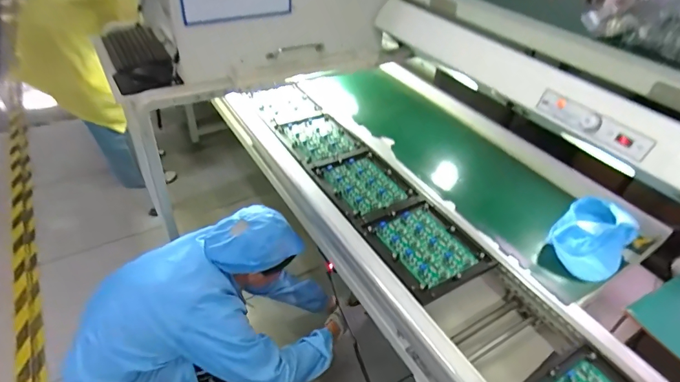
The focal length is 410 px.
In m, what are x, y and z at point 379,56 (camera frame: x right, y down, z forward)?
(0.129, -0.444, 1.343)

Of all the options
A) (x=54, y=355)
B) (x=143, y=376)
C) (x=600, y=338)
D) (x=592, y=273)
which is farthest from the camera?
(x=54, y=355)

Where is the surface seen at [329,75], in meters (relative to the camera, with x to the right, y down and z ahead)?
(-0.031, -0.357, 1.262)

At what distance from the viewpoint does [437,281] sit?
870mm

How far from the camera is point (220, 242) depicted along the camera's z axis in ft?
3.253

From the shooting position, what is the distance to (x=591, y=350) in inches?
29.57

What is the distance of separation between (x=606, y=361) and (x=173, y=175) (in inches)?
70.88

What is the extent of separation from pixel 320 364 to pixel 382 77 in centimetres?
86.6

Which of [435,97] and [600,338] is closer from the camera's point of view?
[600,338]

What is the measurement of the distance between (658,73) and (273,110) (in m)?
0.945

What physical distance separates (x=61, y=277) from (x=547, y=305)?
5.722 feet

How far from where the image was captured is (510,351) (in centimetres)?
85.7

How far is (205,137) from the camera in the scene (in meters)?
2.107

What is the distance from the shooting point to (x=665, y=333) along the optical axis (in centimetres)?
75.6

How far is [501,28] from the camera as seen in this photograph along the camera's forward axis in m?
1.204

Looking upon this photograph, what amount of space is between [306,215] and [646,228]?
0.835 m

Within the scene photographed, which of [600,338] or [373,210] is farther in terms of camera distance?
[373,210]

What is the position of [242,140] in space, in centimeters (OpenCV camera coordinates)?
(-27.6, -14.4, 115.7)

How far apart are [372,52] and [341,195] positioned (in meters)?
0.552

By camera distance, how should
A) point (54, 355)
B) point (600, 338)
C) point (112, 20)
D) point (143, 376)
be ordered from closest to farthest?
1. point (600, 338)
2. point (143, 376)
3. point (112, 20)
4. point (54, 355)

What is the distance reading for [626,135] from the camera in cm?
77.9

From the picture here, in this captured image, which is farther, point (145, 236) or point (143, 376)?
point (145, 236)

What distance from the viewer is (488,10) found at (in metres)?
1.146
